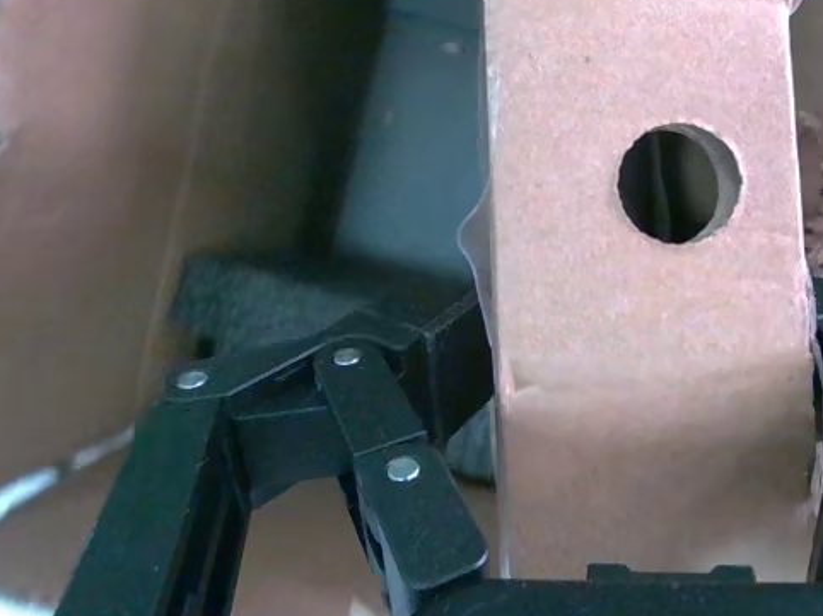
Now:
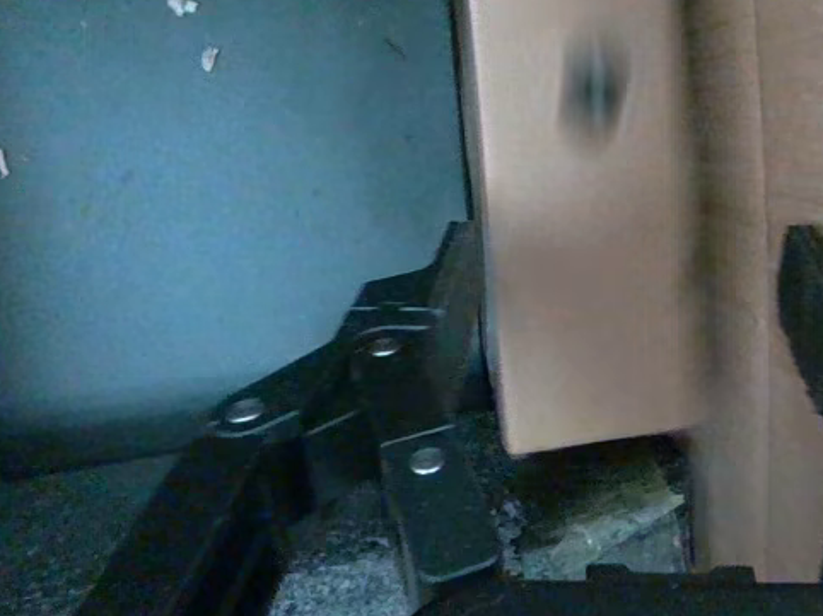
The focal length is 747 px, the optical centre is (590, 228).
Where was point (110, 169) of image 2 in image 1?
[418, 131]
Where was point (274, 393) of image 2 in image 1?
on the gripper
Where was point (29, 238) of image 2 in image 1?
[370, 148]
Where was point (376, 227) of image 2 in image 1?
hidden
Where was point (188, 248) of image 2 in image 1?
[435, 180]
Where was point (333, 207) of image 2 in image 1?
hidden
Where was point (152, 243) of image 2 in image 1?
[420, 172]
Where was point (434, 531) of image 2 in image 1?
on the gripper
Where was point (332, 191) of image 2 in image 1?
hidden
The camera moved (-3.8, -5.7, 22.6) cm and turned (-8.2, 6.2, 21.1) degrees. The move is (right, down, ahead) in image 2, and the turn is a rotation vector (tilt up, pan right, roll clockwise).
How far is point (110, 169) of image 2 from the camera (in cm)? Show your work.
Match in image 1: (418, 131)
Lens distortion: small
Corrected for the turn = (418, 131) rotated by (8.2, -6.2, -21.1) degrees = (282, 105)
Shift in x = 282 - 110 = 172 px
Pixels from centre = 282 - 590 = -308 px
Depth = (focal length × move right - pixels from centre × move ahead) / shift = (747 × (-3.8) - (-308) × 22.6) / 172 = (-2838.6 - (-6960.8)) / 172 = 4122.2 / 172 = 24.0 cm
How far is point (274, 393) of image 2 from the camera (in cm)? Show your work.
Match in image 1: it moves with the camera, so can't triangulate
Estimated depth ≈ 10.3 cm
